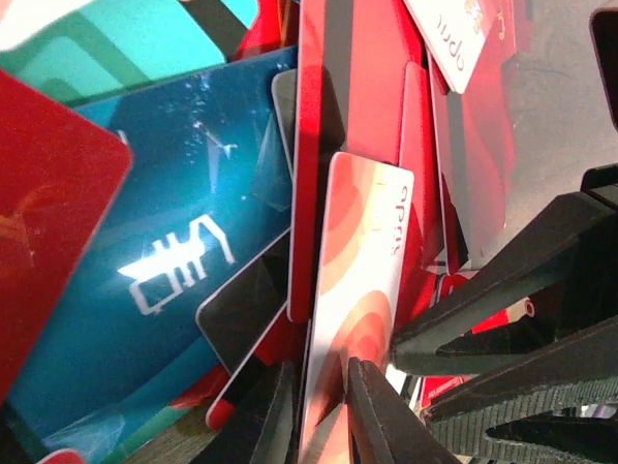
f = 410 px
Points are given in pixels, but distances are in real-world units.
| distance between pixel [225, 112] and pixel [114, 232] | 3 cm |
| camera depth of pixel [299, 384] | 10 cm |
| pixel [225, 112] depth estimate | 8 cm |
| pixel [563, 205] z distance from camera | 13 cm |
| pixel [566, 138] to pixel [613, 87] straight line | 16 cm |
| pixel [613, 87] compared to pixel [114, 232], nearer | pixel [114, 232] |
